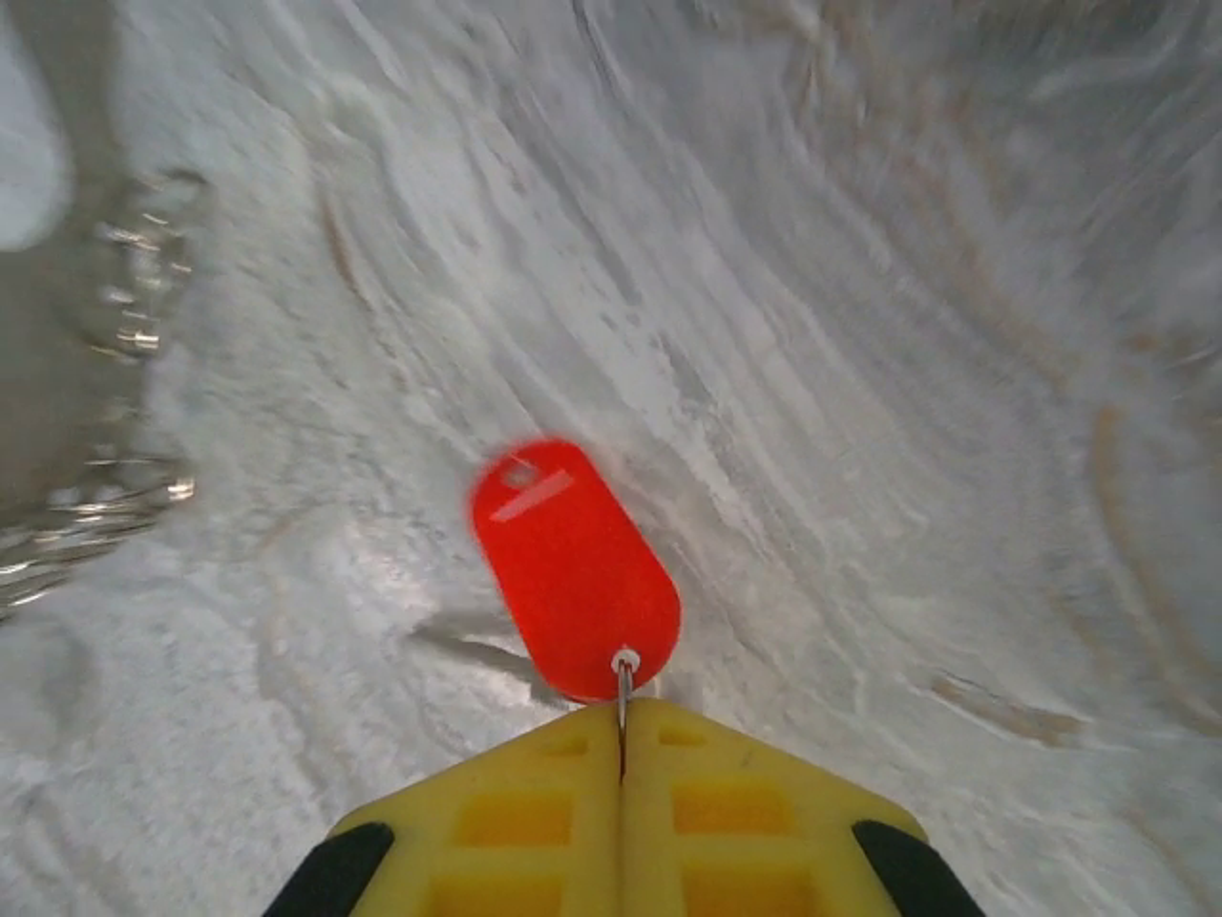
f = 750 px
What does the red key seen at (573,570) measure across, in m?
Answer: About 0.024 metres, judging by the image.
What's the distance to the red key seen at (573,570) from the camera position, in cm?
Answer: Roughly 12.0 centimetres from the viewpoint.
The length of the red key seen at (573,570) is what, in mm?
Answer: Maybe 45 millimetres.
